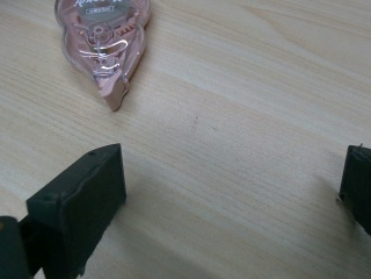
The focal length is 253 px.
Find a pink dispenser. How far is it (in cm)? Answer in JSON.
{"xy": [104, 35], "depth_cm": 12.8}
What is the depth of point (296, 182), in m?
0.102
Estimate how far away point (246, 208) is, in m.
0.097
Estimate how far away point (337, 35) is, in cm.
14.3
